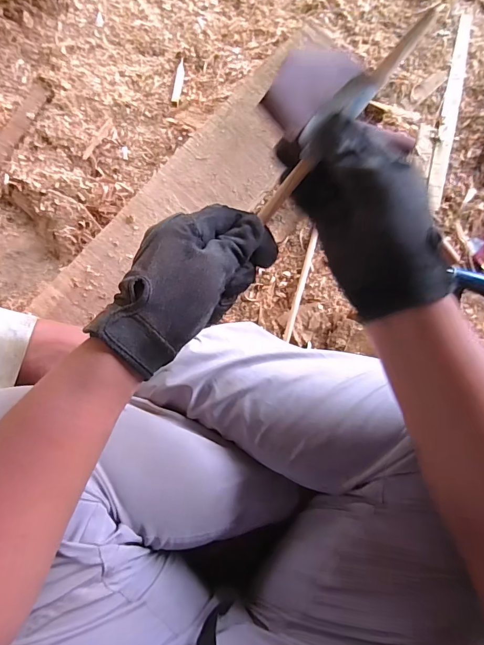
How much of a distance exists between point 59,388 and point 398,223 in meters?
0.252

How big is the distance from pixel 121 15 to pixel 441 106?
1.702 feet

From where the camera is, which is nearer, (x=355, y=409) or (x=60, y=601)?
(x=60, y=601)

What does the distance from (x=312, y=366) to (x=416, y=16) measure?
59.5cm

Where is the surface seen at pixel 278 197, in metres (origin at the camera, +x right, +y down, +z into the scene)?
(0.028, -0.097, 0.302)

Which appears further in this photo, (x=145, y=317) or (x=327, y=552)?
(x=327, y=552)

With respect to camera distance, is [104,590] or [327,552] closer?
[104,590]

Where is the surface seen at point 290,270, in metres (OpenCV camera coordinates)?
(0.069, -0.075, 0.561)

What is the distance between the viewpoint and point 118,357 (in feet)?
0.855

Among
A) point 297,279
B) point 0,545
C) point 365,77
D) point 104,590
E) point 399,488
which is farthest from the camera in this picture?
point 297,279

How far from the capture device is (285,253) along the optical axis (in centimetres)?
56.5

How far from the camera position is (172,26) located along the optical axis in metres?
0.614

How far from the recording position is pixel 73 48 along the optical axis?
603 millimetres

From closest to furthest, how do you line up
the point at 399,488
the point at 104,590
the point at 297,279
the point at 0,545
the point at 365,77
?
1. the point at 0,545
2. the point at 365,77
3. the point at 104,590
4. the point at 399,488
5. the point at 297,279

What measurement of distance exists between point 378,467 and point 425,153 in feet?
1.542

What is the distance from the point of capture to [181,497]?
37.6 cm

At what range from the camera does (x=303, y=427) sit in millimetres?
390

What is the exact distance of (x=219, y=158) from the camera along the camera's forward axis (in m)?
0.525

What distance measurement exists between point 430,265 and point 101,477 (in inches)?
12.19

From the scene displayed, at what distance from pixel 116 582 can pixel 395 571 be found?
0.815ft

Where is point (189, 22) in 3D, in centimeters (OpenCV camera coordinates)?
(-8.3, -47.6, 61.5)

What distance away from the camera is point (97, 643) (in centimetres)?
32.0

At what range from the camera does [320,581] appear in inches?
15.24
